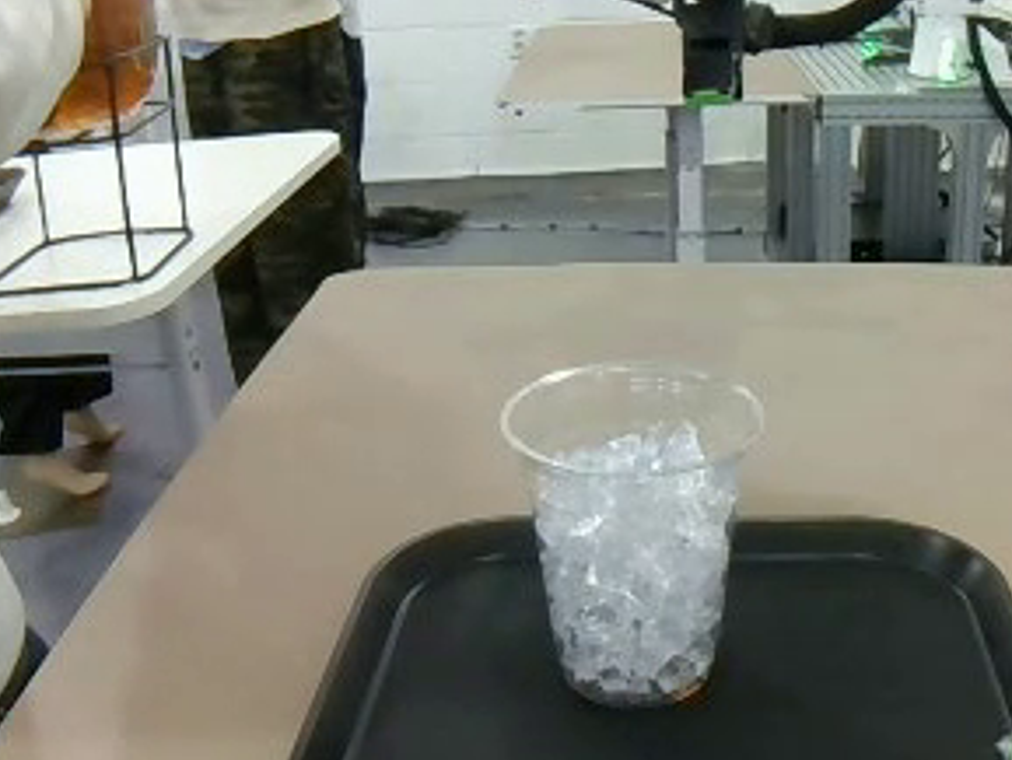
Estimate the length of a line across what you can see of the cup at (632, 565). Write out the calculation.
Physical size ≈ 12.6 cm
Edge pixels: (632, 365), (632, 705)
Apparent size = 705 − 365 = 340 px
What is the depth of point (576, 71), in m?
2.466
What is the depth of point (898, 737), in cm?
43.9
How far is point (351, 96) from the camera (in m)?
2.339
